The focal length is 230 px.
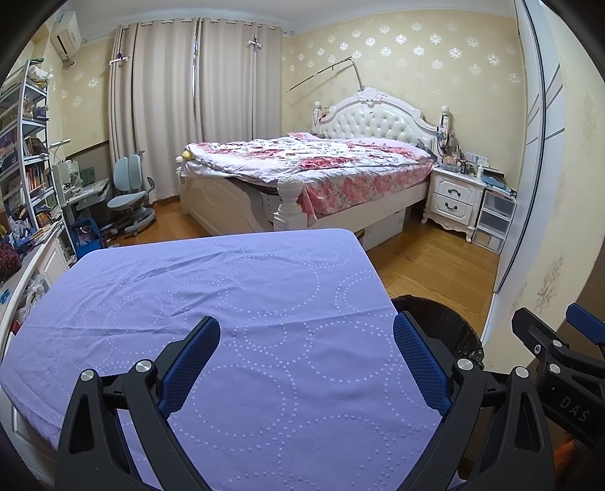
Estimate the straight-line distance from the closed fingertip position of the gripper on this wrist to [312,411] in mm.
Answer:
134

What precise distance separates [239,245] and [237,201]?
78.6cm

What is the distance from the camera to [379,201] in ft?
4.439

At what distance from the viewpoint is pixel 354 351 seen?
252mm

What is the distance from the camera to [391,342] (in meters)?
0.257

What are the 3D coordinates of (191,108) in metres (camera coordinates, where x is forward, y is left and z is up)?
(2.205, 1.397, 1.807)

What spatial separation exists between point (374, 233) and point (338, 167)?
1.992ft

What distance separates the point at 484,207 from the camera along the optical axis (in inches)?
59.89

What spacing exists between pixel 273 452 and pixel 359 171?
3.920 feet

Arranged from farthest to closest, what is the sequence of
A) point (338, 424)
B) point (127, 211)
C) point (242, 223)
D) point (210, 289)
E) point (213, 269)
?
1. point (127, 211)
2. point (242, 223)
3. point (213, 269)
4. point (210, 289)
5. point (338, 424)

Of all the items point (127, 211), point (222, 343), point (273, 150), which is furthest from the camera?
point (127, 211)

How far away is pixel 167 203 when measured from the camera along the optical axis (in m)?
2.564

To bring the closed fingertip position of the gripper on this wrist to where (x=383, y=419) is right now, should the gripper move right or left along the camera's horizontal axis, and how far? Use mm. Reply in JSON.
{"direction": "right", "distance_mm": 78}

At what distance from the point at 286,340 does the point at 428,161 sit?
2041 millimetres

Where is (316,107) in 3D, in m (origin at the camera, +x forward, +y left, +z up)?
(2.808, -0.168, 2.080)

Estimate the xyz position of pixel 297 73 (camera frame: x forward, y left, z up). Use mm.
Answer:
(2822, 109, 2818)

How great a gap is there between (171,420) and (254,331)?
0.517 ft

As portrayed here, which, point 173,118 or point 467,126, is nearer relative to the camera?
point 467,126

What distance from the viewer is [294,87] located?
293.9 centimetres

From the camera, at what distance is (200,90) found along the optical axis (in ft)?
7.066

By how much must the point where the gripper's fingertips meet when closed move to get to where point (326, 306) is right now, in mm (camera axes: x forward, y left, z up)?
(187, -31, -39)

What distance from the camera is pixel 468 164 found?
1.668 metres

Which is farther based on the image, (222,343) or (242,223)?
(242,223)

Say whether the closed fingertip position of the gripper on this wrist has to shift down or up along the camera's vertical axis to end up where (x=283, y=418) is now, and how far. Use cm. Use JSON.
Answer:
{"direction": "down", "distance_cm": 12.5}

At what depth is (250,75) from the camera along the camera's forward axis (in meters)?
2.459

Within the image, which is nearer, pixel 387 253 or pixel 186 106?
pixel 387 253

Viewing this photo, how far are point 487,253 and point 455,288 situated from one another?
752 millimetres
